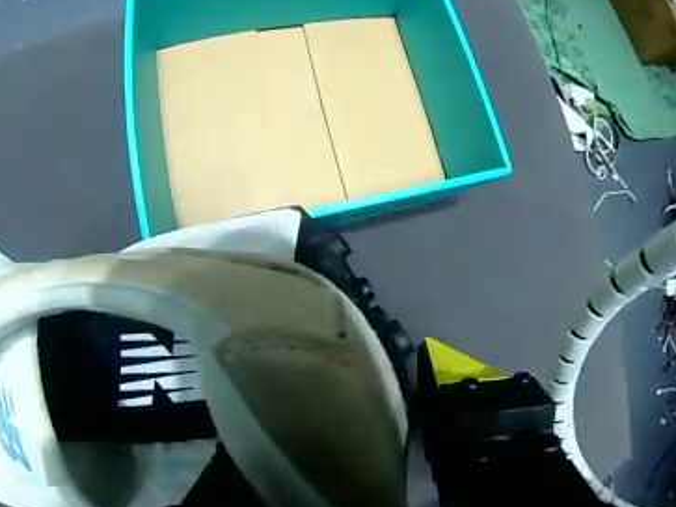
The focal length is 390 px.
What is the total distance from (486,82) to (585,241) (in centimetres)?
31.2

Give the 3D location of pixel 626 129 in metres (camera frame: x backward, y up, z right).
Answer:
(-1.572, 0.605, 1.488)

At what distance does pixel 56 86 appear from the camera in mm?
421

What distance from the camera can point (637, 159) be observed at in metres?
1.584

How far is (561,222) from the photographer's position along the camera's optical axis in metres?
0.556

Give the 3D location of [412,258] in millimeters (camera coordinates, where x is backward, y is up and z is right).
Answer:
(-503, -6, 95)

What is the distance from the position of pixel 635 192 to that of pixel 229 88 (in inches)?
77.56

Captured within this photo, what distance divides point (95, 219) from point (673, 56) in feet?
9.279

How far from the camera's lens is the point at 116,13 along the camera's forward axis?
441 mm

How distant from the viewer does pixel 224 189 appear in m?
0.457

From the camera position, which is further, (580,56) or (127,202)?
(580,56)

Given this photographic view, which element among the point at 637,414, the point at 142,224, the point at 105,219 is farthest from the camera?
the point at 637,414

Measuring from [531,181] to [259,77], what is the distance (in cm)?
42.8

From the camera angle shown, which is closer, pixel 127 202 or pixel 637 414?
pixel 127 202

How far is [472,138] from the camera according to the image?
0.429m

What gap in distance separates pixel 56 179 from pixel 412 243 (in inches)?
19.07

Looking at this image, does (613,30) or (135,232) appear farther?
(613,30)

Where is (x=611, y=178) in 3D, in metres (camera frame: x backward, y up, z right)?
(-1.531, 0.327, 1.298)

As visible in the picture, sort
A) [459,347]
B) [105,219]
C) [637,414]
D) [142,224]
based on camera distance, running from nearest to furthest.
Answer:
[142,224] < [105,219] < [459,347] < [637,414]

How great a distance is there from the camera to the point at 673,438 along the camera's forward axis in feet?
5.012

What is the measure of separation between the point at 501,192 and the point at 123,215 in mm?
517

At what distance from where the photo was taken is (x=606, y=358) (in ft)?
1.846

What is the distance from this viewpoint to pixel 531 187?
1.796 ft
